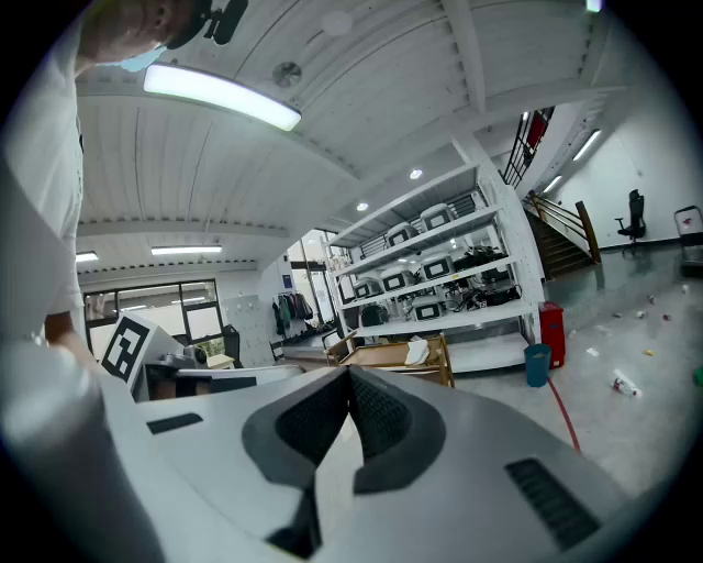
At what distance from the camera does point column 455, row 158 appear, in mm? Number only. 1779
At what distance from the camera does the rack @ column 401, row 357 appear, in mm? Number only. 877
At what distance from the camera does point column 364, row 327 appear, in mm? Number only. 2168
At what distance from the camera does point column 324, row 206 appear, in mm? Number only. 2737
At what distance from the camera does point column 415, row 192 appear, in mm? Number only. 1367
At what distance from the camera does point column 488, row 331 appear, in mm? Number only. 1531
